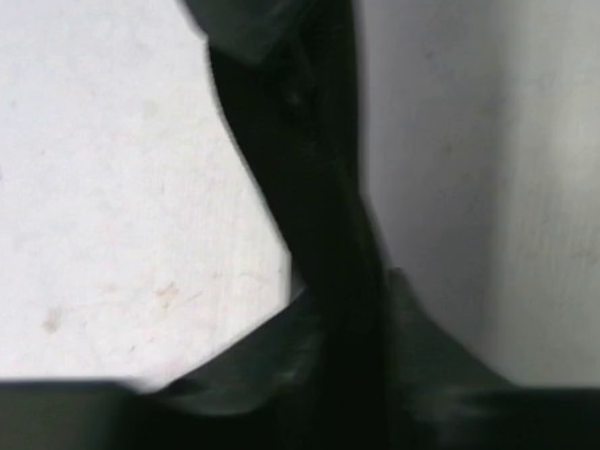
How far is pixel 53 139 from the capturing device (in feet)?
1.25

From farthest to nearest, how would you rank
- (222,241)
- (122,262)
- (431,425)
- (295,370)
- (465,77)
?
(122,262) > (222,241) > (465,77) > (295,370) > (431,425)

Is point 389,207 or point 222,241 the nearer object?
point 389,207

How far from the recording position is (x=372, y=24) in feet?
0.89

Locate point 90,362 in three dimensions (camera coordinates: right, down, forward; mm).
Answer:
(-128, 85, 385)

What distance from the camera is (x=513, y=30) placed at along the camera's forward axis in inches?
9.47

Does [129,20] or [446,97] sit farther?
[129,20]

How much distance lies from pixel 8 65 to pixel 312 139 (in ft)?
1.11

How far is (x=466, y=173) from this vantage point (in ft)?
0.84

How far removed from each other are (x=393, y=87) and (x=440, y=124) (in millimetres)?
29

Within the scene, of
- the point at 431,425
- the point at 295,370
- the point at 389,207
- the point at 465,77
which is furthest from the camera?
the point at 389,207

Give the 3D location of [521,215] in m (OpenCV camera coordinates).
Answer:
(0.099, -0.004, 0.248)

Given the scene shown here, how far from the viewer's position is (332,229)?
0.417 feet

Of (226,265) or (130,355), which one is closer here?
(226,265)

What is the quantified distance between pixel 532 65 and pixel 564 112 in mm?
25

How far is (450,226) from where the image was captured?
26.4cm

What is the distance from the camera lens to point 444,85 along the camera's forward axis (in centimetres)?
25.8

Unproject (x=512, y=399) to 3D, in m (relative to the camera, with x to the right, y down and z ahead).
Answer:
(0.012, 0.010, 0.032)

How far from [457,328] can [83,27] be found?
10.79 inches

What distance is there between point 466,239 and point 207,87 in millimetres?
161

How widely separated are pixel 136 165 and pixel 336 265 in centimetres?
24.7

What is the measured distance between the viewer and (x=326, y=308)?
0.374ft

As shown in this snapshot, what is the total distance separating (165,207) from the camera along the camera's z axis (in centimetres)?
34.3
